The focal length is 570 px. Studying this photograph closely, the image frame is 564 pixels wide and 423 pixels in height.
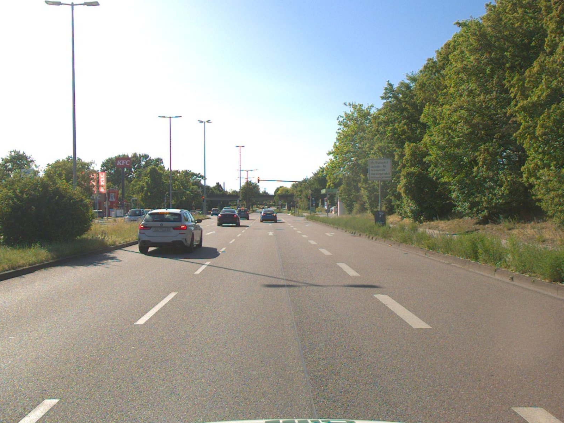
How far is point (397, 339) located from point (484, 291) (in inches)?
188

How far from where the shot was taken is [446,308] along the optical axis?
8.77 meters

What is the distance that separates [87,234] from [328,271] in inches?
476

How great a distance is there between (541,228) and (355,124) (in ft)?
172

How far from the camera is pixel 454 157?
96.4 ft

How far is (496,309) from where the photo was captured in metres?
8.87

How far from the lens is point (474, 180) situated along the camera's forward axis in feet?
91.8

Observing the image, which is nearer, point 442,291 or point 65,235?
point 442,291

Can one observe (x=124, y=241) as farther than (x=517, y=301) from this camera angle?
Yes

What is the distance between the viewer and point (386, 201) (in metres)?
53.8

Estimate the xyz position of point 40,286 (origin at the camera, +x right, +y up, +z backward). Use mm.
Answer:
(-4586, -1351, -10816)

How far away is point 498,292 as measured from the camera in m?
10.7

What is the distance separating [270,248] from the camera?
2161cm

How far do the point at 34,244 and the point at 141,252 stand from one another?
11.4ft

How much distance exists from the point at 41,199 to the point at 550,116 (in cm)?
1790

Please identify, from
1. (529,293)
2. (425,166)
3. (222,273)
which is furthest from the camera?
(425,166)

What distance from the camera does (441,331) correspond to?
23.5 ft

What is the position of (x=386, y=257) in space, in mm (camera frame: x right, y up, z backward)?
(3329, -1390, -18100)

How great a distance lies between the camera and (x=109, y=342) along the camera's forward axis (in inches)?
252

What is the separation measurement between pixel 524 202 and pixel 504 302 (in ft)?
62.5

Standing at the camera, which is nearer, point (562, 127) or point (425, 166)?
point (562, 127)

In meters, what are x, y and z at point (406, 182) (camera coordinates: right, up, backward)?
(8.19, 1.82, -37.40)

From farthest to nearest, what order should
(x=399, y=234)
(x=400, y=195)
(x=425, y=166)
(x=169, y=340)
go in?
(x=400, y=195)
(x=425, y=166)
(x=399, y=234)
(x=169, y=340)
